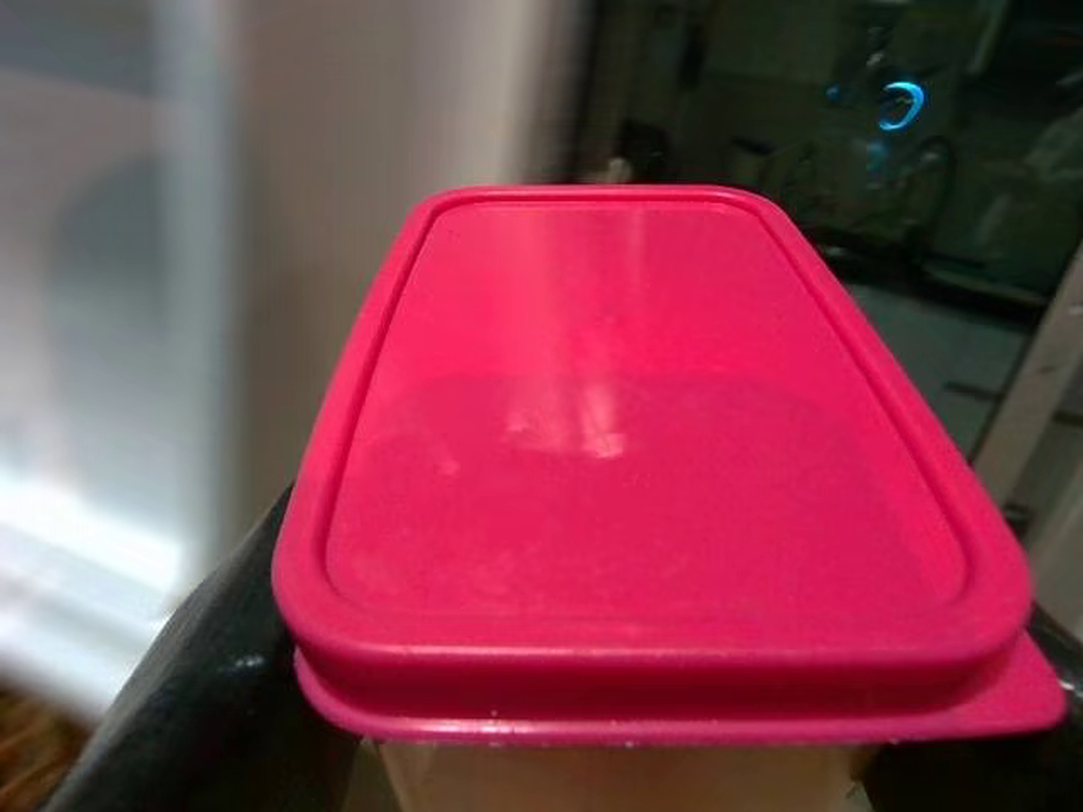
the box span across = 2.4 inches
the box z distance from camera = 2.5 inches
